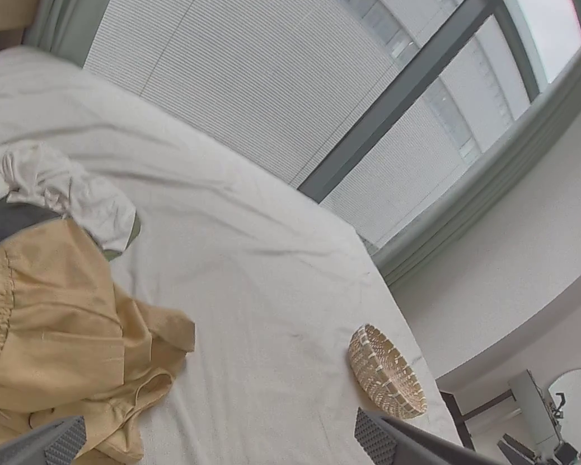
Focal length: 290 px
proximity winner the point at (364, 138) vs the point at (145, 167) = point at (145, 167)
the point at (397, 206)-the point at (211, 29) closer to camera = point at (211, 29)
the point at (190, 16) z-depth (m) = 1.04
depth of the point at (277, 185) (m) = 1.39
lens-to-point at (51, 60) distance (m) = 0.76
